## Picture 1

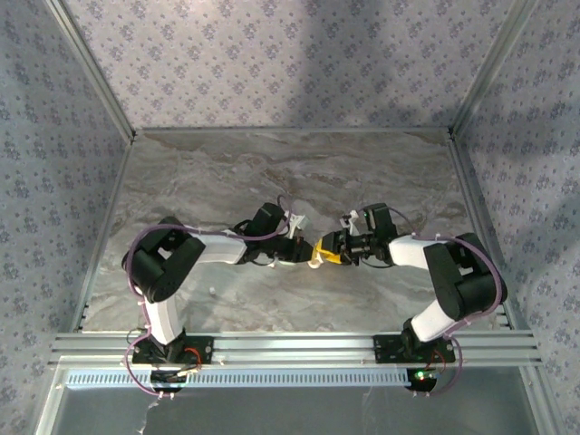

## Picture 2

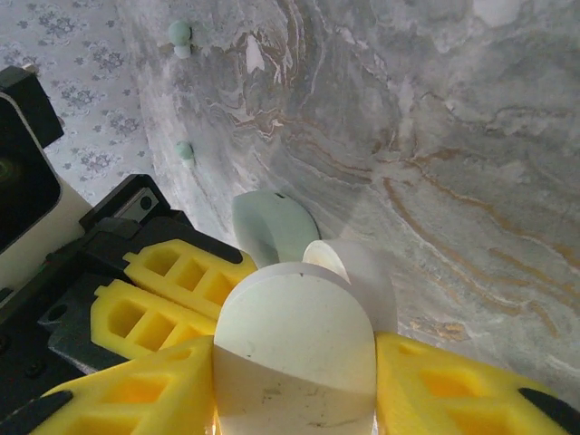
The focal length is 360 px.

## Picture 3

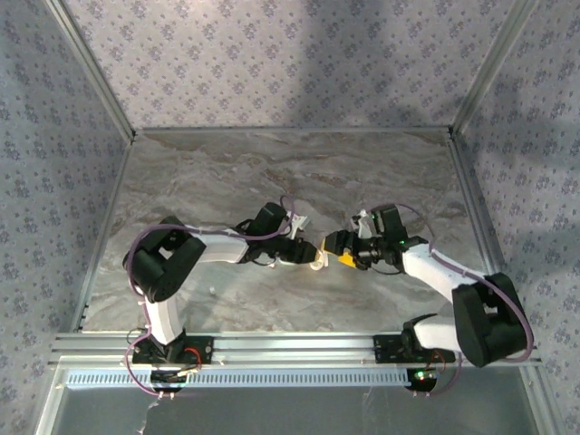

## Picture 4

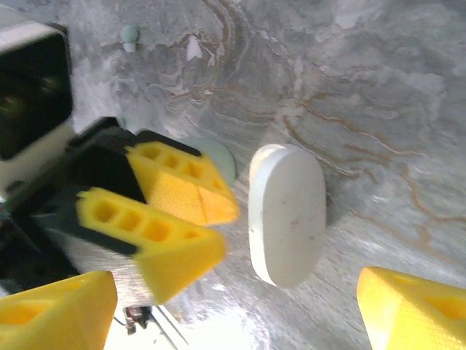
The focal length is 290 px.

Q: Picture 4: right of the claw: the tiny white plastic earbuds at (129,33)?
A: no
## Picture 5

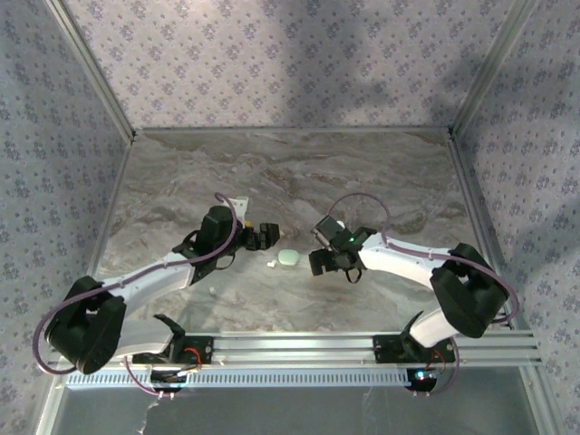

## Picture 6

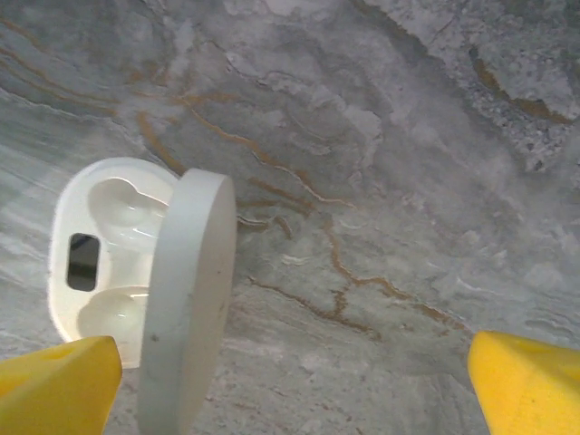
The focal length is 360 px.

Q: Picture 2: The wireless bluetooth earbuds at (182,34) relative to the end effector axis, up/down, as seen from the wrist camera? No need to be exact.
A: 8 cm up
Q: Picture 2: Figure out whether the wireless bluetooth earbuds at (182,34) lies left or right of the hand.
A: left
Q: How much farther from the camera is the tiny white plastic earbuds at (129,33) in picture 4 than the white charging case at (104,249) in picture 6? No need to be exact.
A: 19 cm
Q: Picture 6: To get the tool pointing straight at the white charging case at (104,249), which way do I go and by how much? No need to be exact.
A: 5 cm to the left and 2 cm up
